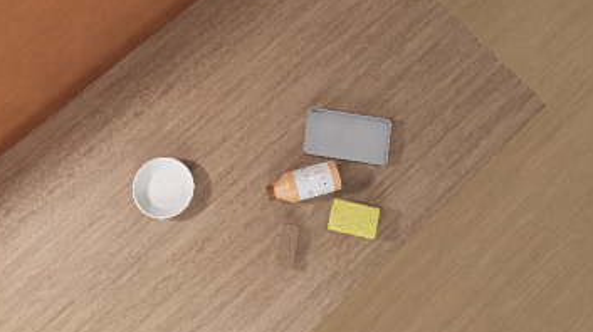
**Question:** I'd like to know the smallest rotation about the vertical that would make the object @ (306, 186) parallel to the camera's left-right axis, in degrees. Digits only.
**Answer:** 16

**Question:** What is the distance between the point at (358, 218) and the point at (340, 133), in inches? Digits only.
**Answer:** 7

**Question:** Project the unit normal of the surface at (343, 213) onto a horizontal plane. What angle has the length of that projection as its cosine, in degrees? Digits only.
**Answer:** 90

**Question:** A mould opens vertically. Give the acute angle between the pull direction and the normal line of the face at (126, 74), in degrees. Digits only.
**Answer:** 0

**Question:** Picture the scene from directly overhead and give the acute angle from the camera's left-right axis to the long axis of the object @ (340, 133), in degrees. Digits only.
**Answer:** 8

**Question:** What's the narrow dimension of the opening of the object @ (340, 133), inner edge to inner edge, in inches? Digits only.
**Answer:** 4

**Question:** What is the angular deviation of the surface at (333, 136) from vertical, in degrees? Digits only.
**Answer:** 90

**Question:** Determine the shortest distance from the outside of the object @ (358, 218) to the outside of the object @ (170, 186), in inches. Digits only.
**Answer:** 11

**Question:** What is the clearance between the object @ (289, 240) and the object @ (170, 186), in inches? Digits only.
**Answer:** 8

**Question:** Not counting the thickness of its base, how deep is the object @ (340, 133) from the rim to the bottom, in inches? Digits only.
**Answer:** 1

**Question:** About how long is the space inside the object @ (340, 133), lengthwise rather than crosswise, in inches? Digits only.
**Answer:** 7

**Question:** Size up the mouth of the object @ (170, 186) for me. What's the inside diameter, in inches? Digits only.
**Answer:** 5

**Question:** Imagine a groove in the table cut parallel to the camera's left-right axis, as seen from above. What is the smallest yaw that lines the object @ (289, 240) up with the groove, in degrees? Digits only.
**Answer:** 80

